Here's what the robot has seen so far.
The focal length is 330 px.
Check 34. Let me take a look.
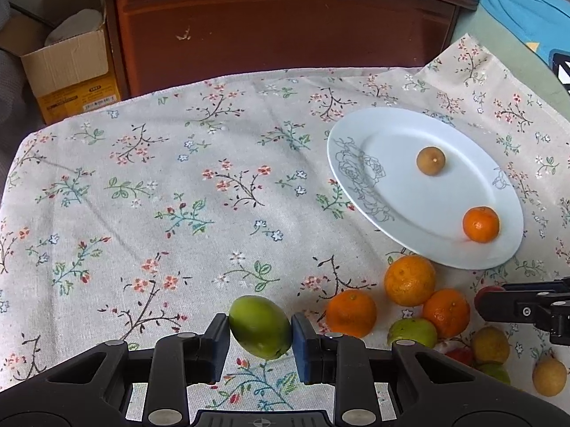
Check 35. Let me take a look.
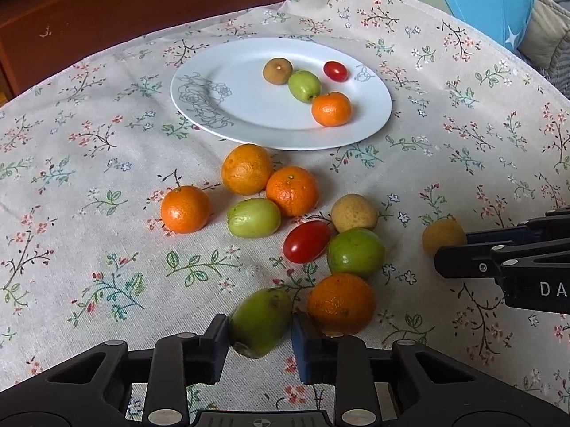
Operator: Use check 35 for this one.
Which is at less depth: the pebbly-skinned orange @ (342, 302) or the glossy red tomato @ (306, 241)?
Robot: The pebbly-skinned orange is the nearer one.
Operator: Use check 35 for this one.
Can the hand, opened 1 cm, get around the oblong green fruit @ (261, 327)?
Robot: no
